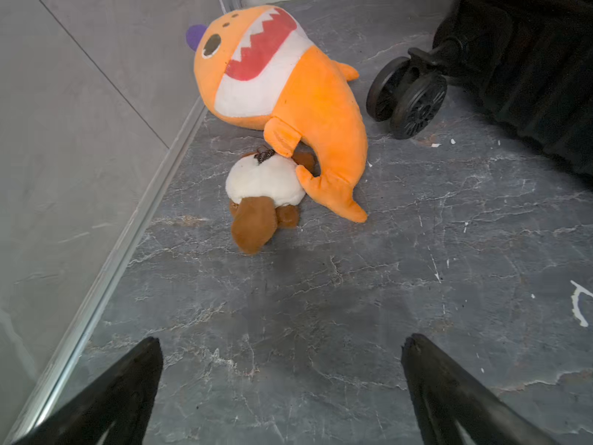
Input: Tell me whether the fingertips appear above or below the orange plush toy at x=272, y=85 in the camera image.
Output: Below.
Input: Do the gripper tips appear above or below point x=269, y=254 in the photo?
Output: Below.
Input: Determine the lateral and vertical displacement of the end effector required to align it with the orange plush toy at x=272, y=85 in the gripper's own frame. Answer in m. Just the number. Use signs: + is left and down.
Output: [+0.009, -0.084]
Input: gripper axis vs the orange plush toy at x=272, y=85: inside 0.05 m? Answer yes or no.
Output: No.
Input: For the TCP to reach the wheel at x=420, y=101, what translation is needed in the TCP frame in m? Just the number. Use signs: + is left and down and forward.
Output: [-0.111, -0.074, +0.156]
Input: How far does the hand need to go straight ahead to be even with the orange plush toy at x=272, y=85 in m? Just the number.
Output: 0.175
